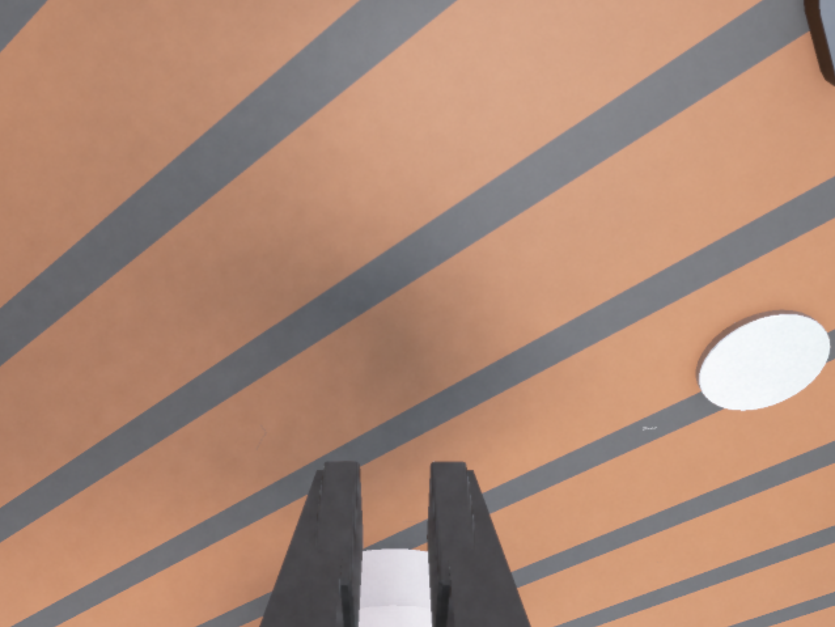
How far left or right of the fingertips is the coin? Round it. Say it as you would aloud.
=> Right by seven centimetres.
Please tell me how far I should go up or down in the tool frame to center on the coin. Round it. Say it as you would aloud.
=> Up by one centimetre.
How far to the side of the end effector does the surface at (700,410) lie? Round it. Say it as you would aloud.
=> Right by seven centimetres.
